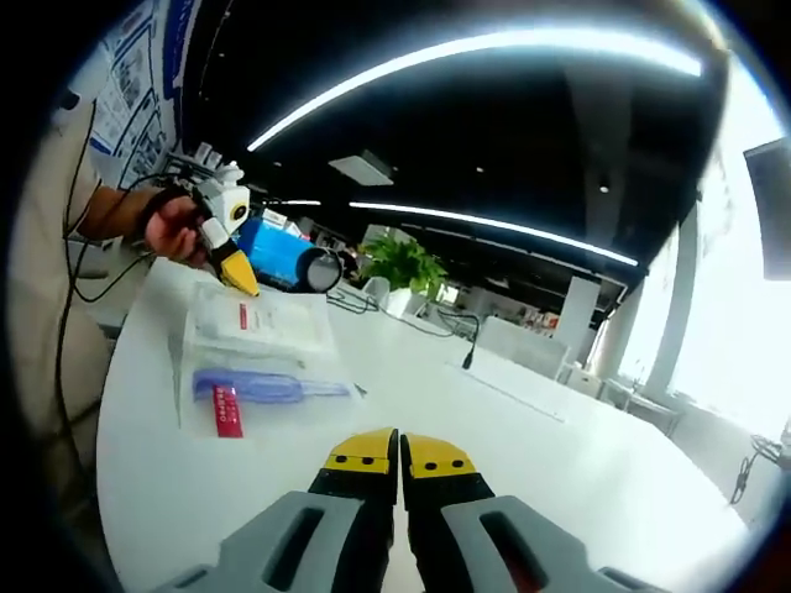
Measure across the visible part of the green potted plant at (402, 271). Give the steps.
True span ≈ 25.5 cm
Endpoints: (378, 239), (417, 291)
Span in pixels = √((417 - 378)² + (291 - 239)²) = 65 px
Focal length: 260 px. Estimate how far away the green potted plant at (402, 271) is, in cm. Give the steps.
Distance from the camera = focal length × true span / span in pixels = 260 × 25.5 / 65 = 102.0 cm
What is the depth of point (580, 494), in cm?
16.0
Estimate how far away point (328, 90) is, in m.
2.041
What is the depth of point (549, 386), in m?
0.703
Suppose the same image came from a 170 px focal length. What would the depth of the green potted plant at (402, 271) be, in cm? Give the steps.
Distance from the camera = focal length × true span / span in pixels = 170 × 25.5 / 65 = 66.7 cm
